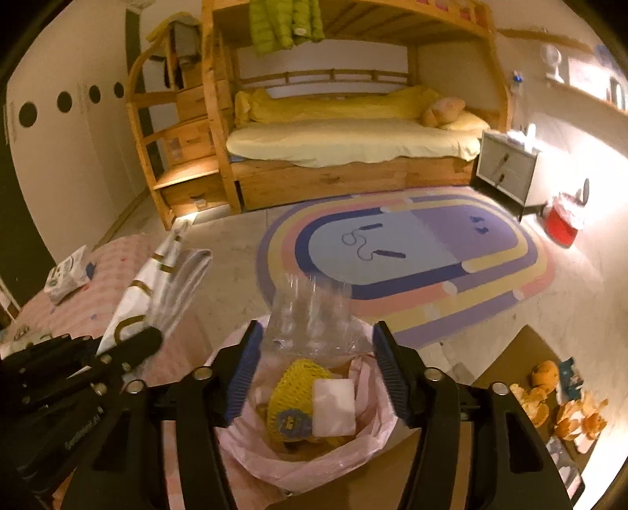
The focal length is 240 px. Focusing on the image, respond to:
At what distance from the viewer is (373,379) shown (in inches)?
12.47

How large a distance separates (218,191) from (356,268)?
0.93 meters

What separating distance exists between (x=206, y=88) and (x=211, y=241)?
74.2 cm

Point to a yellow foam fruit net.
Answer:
[290, 399]

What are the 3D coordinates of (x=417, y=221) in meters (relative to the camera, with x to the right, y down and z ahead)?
(0.465, -0.210, 1.039)

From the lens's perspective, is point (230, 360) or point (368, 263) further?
point (368, 263)

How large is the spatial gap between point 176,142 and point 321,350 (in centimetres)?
160.5

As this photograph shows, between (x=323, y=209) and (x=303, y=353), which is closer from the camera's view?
(x=303, y=353)

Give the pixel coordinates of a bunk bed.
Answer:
[353, 144]

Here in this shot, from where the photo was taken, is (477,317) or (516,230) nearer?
(477,317)

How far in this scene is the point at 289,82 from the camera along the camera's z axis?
73.49 inches

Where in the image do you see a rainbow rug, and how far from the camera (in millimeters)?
(412, 255), 872 millimeters

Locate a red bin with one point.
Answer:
(561, 223)

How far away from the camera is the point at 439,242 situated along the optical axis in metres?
0.92

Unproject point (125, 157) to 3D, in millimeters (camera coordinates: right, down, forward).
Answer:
(-1611, -921, 1391)

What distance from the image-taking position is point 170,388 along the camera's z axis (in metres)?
0.07

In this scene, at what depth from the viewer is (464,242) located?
0.91 m

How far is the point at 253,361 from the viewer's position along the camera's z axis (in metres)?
0.10

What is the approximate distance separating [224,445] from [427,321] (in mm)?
618

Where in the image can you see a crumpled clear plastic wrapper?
(309, 318)

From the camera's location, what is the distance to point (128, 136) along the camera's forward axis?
1386mm

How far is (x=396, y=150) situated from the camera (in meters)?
1.13
